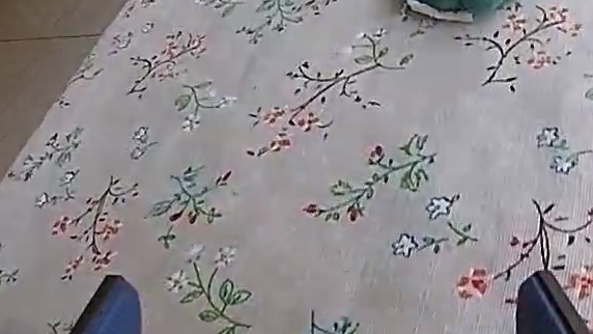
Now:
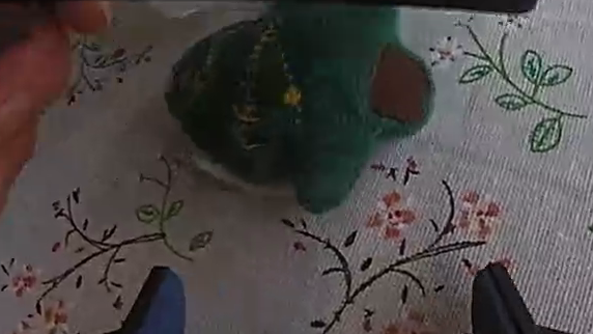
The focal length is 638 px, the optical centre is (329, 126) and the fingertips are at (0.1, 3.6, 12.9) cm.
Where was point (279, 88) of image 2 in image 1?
out of view
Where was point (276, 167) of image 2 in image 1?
[457, 0]
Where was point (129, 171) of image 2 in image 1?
[342, 46]
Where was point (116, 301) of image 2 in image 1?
[356, 98]
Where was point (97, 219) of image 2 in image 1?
[327, 69]
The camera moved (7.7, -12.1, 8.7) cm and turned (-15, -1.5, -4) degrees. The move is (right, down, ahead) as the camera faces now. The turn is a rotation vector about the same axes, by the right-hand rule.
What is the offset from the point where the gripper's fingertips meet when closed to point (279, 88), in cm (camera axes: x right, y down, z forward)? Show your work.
In image 1: out of view, so can't triangulate
Estimated depth ≈ 13.7 cm
Right of the camera = (x - centre x) · depth / focal length = (279 - 329) · 13.7 / 638 = -1.1 cm
Down from the camera = (y - centre y) · depth / focal length = (88 - 126) · 13.7 / 638 = -0.8 cm
From the fingertips = (right, down, depth) - fingertips = (-1.1, -0.8, 13.7) - (0.1, 3.6, 12.9) = (-1.2, -4.4, 0.8) cm
Between the fingers? no
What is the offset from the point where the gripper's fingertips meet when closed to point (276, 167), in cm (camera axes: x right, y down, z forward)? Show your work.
In image 1: (457, 0)
Lens distortion: small
With the camera's turn undone = (457, 0) rotated by (15, 1.5, 4) degrees = (503, -178)
Disparity in y = -178 - 167 = -345 px
Pixels from centre = -178 - 126 = -304 px
Depth = (focal length · move down - pixels from centre · move ahead) / disparity = (638 · (-12.1) - (-304) · 8.7) / (-345) = (-7719.8 - (-2644.8)) / (-345) = -5075 / (-345) = 14.7 cm
Right of the camera = (x - centre x) · depth / focal length = (276 - 329) · 14.7 / 638 = -1.2 cm
Down from the camera = (y - centre y) · depth / focal length = (167 - 126) · 14.7 / 638 = 0.9 cm
From the fingertips = (right, down, depth) - fingertips = (-1.2, 0.9, 14.7) - (0.1, 3.6, 12.9) = (-1.3, -2.7, 1.8) cm
Between the fingers? no
